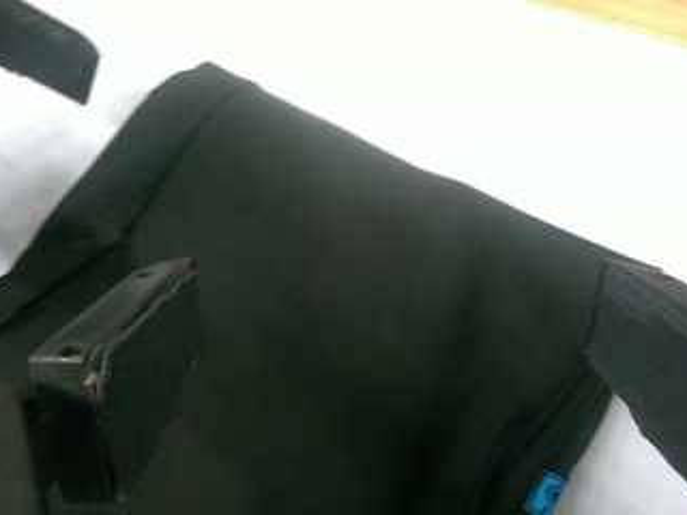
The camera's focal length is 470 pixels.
In camera coordinates, the spot at (97, 269) has a depth of 18.3cm.
The spot at (7, 286) has a depth from the camera of 17.9cm.
Looking at the spot at (247, 116) and the spot at (267, 297), what sits nearer the lens is the spot at (267, 297).
The camera is separated from the spot at (456, 151) by 19.8cm.
The range from the camera to the spot at (91, 434) is 6.1cm.
distance from the spot at (127, 219) to the spot at (7, 286) is roughly 5.0cm
The depth at the spot at (127, 219) is 19.3cm.
The direct distance between the spot at (267, 297) and the spot at (247, 116) works out to 9.5cm.
